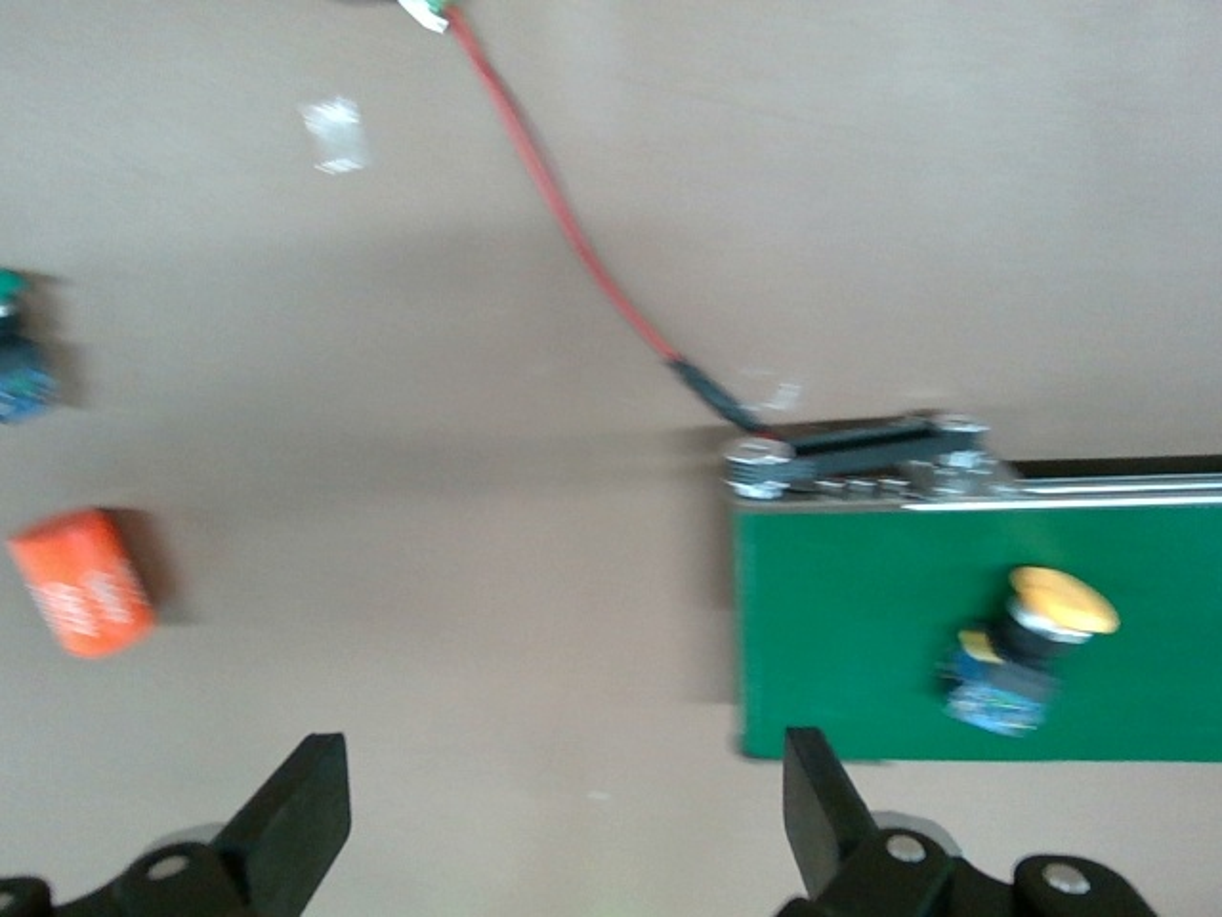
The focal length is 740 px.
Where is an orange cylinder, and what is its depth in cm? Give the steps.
Location: (73, 564)
Opposite edges: (52, 518), (118, 650)
Apparent span = √((118 − 52)² + (650 − 518)²) = 148 px
Real span ≈ 8.9 cm
Distance from the camera = focal length × real span / apparent span = 740 × 8.9 / 148 = 44.5 cm
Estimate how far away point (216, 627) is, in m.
0.488
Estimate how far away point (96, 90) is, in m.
0.363
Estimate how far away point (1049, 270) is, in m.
0.355
